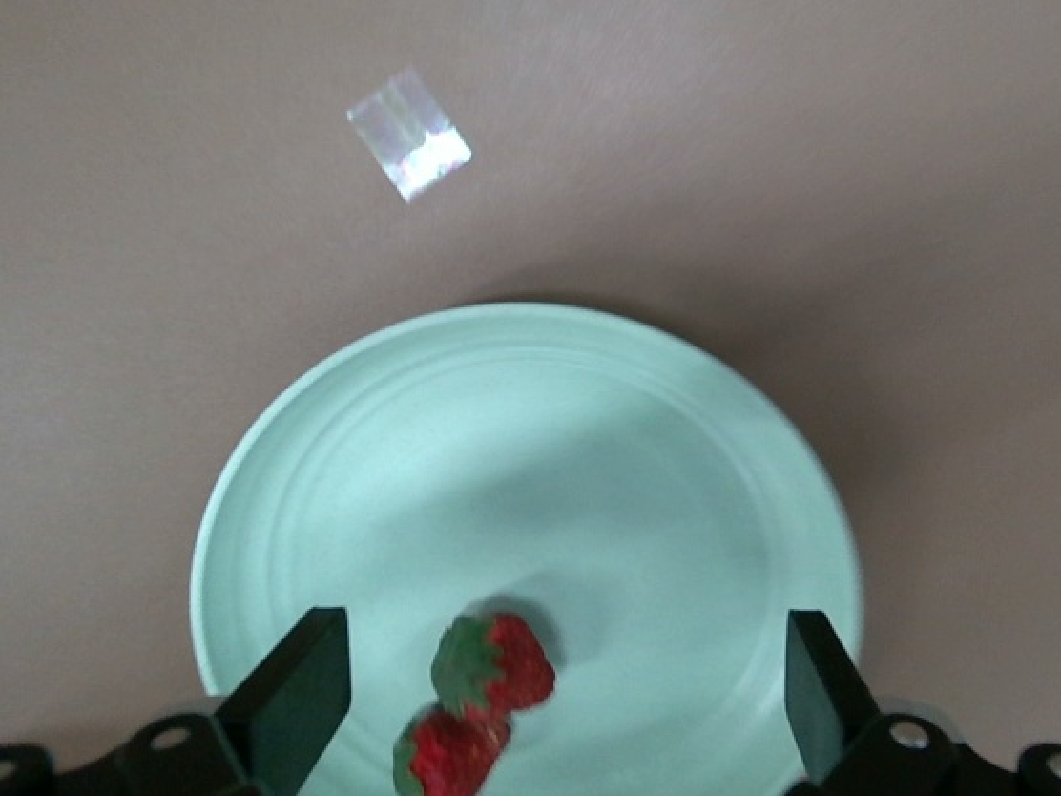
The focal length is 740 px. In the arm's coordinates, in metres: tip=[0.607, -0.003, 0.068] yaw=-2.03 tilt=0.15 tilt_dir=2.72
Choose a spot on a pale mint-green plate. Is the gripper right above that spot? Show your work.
Pale mint-green plate: pixel (558, 460)
Spot straight below the gripper: (582, 489)
Gap right in the picture ~ -0.008 m
Gap up in the picture ~ 0.009 m
Picture right, in the arm's axes = (cos(yaw), sin(yaw)) = (cos(-2.03), sin(-2.03)) = (-0.443, -0.896)
Picture up, in the arm's axes = (-sin(yaw), cos(yaw)) = (0.896, -0.443)
Move = gap right * picture right + gap up * picture up = -0.008 * (-0.443, -0.896) + 0.009 * (0.896, -0.443) = (0.012, 0.003) m
Target = tip + move = (0.607, -0.003) + (0.012, 0.003) = (0.619, 0.000) m
Distance to move = sqrt(0.012**2 + 0.003**2) = 0.012 m
Lined up (within 0.02 m)? 0.012 < 0.02, so yes
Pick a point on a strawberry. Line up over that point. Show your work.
Strawberry: pixel (493, 670)
Spot straight below the gripper: (582, 489)
Gap right in the picture ~ -0.028 m
Gap up in the picture ~ -0.050 m
Picture right, in the arm's axes = (cos(yaw), sin(yaw)) = (cos(-2.03), sin(-2.03)) = (-0.443, -0.896)
Picture up, in the arm's axes = (-sin(yaw), cos(yaw)) = (0.896, -0.443)
Move = gap right * picture right + gap up * picture up = -0.028 * (-0.443, -0.896) + (-0.050) * (0.896, -0.443) = (-0.032, 0.047) m
Target = tip + move = (0.607, -0.003) + (-0.032, 0.047) = (0.575, 0.044) m
Distance to move = sqrt((-0.032)**2 + 0.047**2) = 0.057 m
Lined up already (within 0.02 m)? 0.057 >= 0.02, so no
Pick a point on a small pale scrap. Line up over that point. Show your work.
Small pale scrap: pixel (401, 123)
Spot straight below the gripper: (582, 489)
Gap right in the picture ~ -0.050 m
Gap up in the picture ~ 0.112 m
Picture right, in the arm's axes = (cos(yaw), sin(yaw)) = (cos(-2.03), sin(-2.03)) = (-0.443, -0.896)
Picture up, in the arm's axes = (-sin(yaw), cos(yaw)) = (0.896, -0.443)
Move = gap right * picture right + gap up * picture up = -0.050 * (-0.443, -0.896) + 0.112 * (0.896, -0.443) = (0.123, -0.005) m
Target = tip + move = (0.607, -0.003) + (0.123, -0.005) = (0.730, -0.008) m
Distance to move = sqrt(0.123**2 + (-0.005)**2) = 0.123 m
Lined up already (within 0.02 m)? 0.123 >= 0.02, so no
